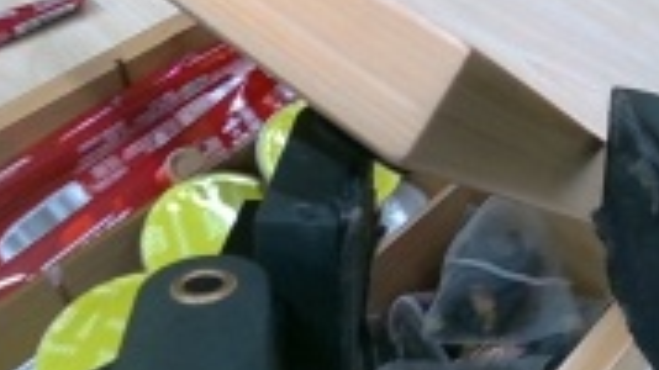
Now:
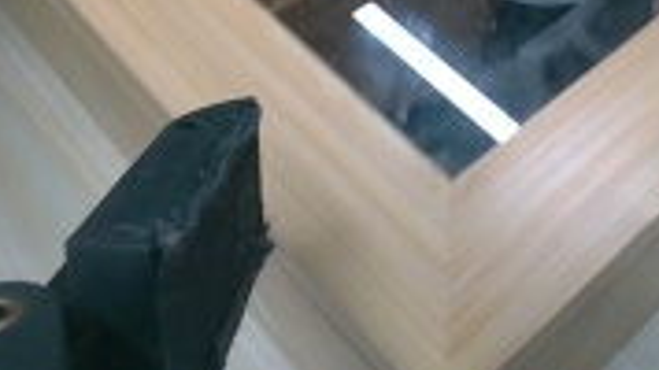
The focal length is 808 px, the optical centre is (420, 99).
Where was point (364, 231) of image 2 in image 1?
out of view
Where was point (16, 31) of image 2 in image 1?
out of view
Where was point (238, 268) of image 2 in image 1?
on the gripper
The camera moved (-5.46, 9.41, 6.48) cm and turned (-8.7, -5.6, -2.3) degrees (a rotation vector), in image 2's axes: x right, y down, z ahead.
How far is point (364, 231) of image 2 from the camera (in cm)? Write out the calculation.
Match in image 1: out of view, so can't triangulate
Estimated depth ≈ 11.1 cm
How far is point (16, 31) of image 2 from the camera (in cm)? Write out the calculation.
Match in image 1: out of view, so can't triangulate
Estimated depth ≈ 25.2 cm
